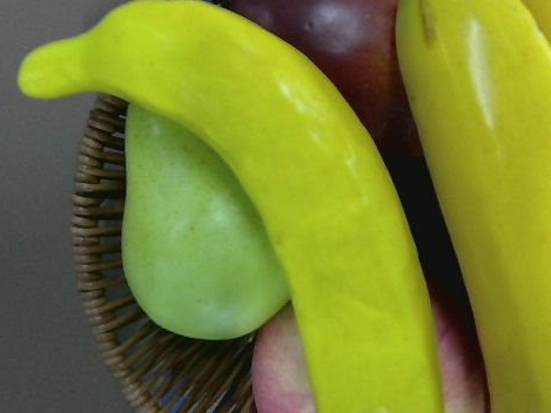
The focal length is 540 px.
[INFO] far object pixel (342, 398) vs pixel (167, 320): pixel (167, 320)
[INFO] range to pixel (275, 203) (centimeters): 13.8
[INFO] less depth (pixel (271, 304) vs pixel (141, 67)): pixel (141, 67)
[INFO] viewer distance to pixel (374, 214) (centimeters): 13.5
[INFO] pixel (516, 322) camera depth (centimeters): 13.6
